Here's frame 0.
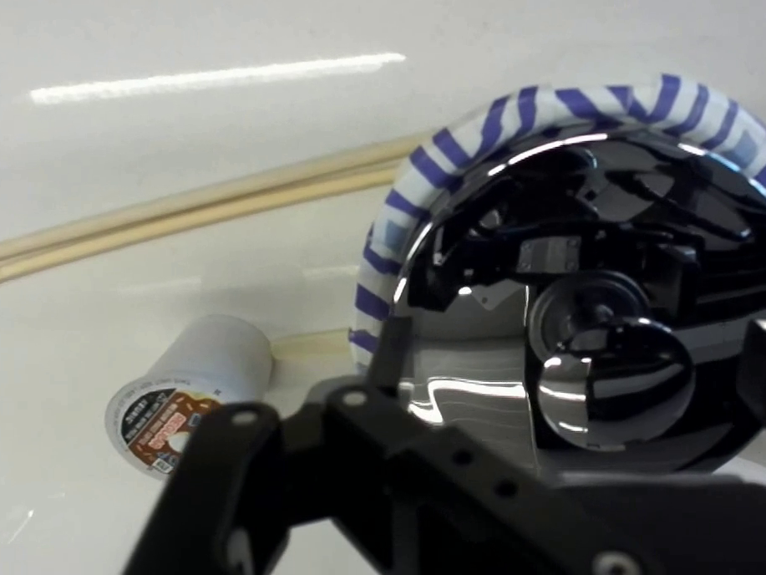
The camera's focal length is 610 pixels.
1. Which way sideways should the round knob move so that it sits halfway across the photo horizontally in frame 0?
left
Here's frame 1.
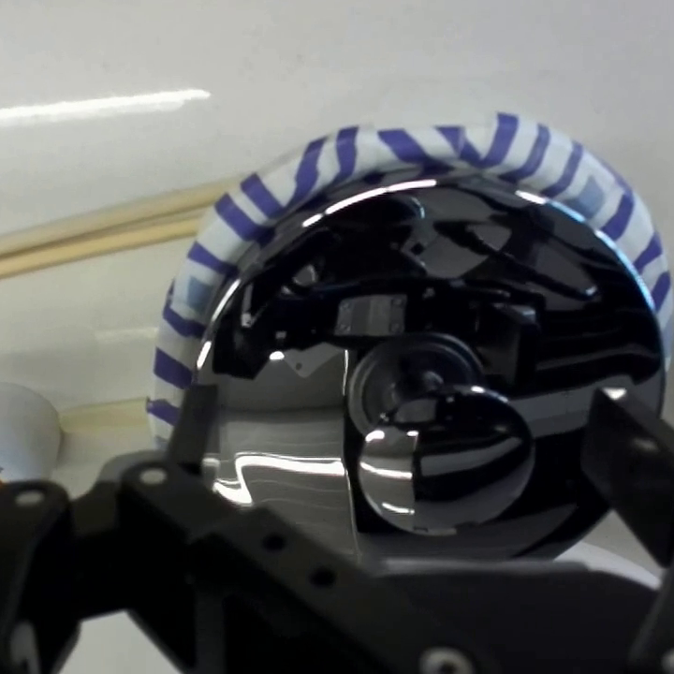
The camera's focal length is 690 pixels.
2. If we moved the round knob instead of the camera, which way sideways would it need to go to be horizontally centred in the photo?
left
